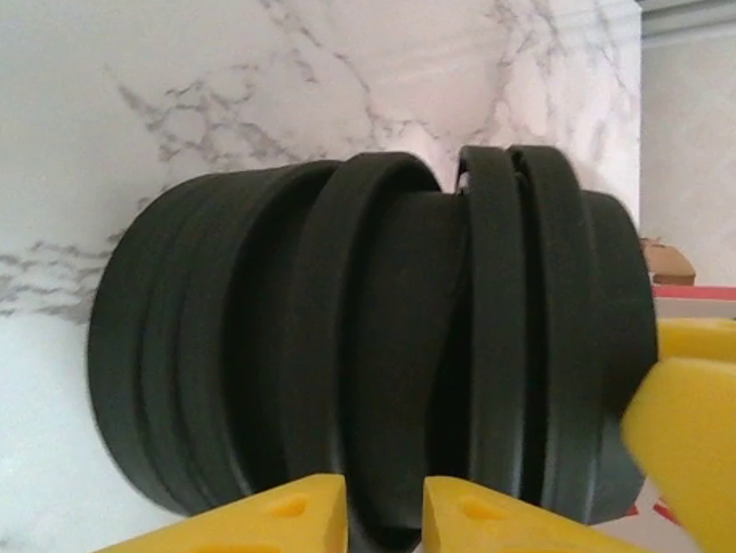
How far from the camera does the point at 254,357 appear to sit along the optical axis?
116 millimetres

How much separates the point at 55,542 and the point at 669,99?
0.632 m

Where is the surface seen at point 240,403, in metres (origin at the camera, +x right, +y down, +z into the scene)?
(-0.023, 0.023, 0.113)

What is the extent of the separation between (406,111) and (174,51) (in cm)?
10.3

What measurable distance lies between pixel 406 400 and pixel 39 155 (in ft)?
0.278

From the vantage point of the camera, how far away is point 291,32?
0.181 metres

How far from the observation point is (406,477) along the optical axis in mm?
107

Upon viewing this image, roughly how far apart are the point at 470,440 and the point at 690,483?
0.108ft

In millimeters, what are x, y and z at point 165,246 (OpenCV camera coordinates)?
(-40, -6, 126)

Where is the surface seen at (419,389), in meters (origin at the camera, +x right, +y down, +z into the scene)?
(0.009, 0.019, 0.105)

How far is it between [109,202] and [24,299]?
1.07 inches

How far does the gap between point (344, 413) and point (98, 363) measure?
0.056 metres

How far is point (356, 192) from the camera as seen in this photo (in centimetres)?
11.7

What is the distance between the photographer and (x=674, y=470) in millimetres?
82

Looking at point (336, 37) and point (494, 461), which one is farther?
point (336, 37)

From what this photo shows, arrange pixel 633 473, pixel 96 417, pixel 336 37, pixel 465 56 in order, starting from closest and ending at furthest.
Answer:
pixel 633 473 → pixel 96 417 → pixel 336 37 → pixel 465 56

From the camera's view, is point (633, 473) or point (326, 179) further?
point (326, 179)

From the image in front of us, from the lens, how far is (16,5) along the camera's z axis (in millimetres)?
120

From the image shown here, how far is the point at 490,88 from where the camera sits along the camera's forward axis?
0.293m

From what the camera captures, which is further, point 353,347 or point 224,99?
point 224,99

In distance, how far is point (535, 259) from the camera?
0.106 meters

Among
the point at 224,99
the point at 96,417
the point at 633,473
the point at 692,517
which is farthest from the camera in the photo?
the point at 224,99

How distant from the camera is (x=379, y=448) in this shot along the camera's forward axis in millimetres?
107
